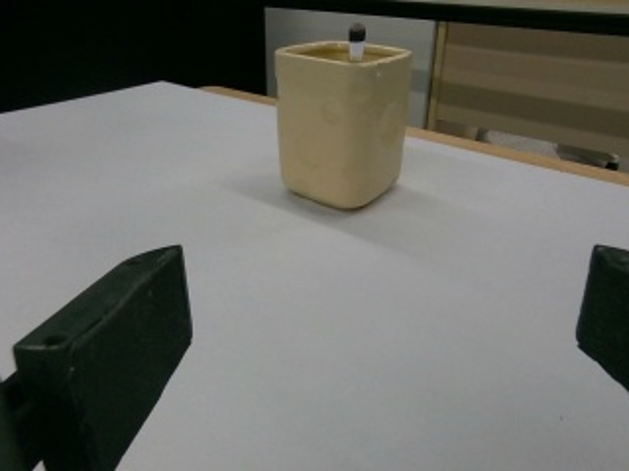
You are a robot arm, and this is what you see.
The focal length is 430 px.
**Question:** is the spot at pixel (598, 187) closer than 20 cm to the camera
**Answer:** No

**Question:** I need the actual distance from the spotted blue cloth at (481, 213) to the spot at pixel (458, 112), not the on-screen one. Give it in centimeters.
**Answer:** No spotted blue cloth visible

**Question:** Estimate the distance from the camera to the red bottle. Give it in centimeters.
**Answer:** Not in view

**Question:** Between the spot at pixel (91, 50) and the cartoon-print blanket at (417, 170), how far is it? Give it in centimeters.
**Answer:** Cartoon-print blanket not found

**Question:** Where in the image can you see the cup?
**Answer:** (344, 120)

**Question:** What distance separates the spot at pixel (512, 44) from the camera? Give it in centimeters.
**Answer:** 127.1

